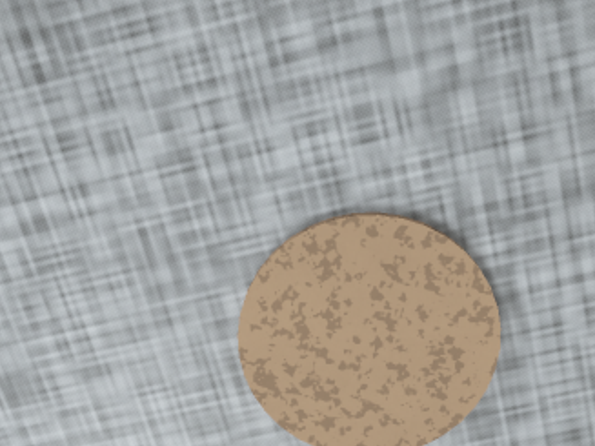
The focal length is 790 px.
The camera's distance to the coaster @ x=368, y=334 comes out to 268 millimeters.
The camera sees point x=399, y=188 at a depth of 259 millimeters.
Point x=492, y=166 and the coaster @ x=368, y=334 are 69 millimeters apart.
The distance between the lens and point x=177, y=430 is 285 millimeters.
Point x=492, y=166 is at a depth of 255 millimeters.
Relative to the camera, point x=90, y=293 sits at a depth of 273 millimeters.
